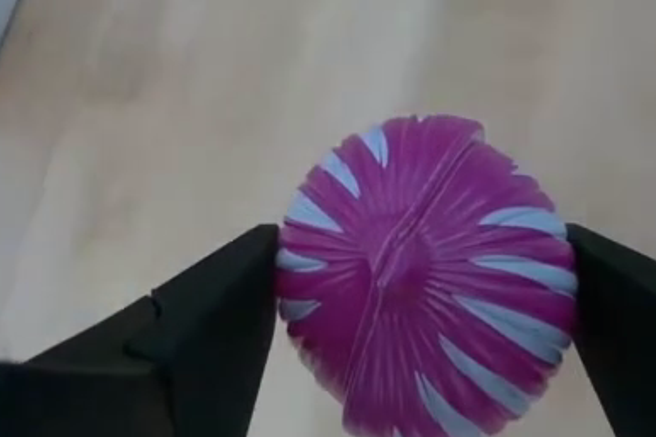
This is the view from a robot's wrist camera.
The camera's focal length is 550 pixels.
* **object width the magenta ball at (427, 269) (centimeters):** 4.8
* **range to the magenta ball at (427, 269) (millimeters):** 86
